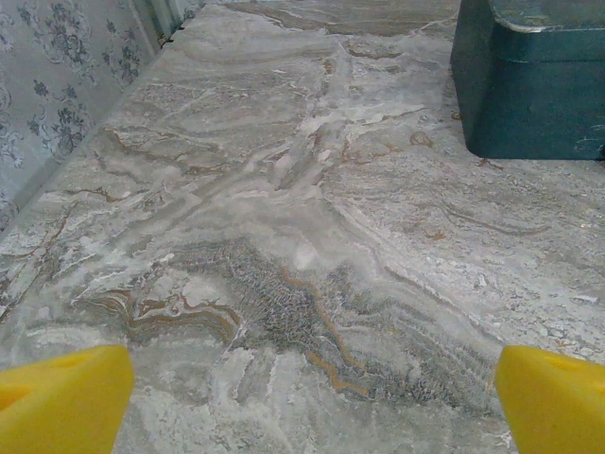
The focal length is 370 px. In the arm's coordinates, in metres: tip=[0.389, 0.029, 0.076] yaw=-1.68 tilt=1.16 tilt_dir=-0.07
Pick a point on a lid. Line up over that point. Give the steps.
Lid: pixel (536, 30)
Spot straight below the gripper: (327, 426)
Error right in the image ≈ 0.098 m
Error up in the image ≈ 0.132 m
Image right, in the arm's axes = (cos(yaw), sin(yaw)) = (cos(-1.68), sin(-1.68)) = (-0.109, -0.994)
Image up, in the arm's axes = (-sin(yaw), cos(yaw)) = (0.994, -0.109)
Move = error right × image right + error up × image up = 0.098 × (-0.109, -0.994) + 0.132 × (0.994, -0.109) = (0.121, -0.112) m
Goal = tip + move = (0.389, 0.029) + (0.121, -0.112) = (0.510, -0.083) m
Distance to move = √(0.121² + (-0.112)²) = 0.165 m
Lined up already (within 0.02 m)? 0.165 ≥ 0.02, so no
